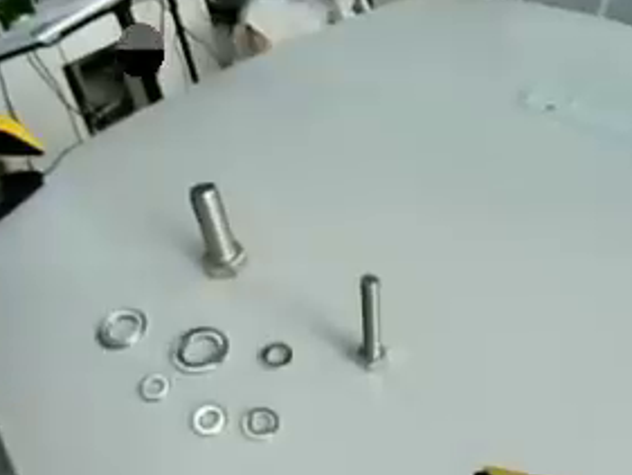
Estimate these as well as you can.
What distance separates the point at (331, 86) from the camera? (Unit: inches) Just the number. 23.8
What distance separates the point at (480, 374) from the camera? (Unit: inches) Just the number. 9.7
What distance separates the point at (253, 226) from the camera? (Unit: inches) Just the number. 15.1
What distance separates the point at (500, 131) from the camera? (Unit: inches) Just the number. 18.1
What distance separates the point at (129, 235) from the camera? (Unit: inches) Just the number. 15.7
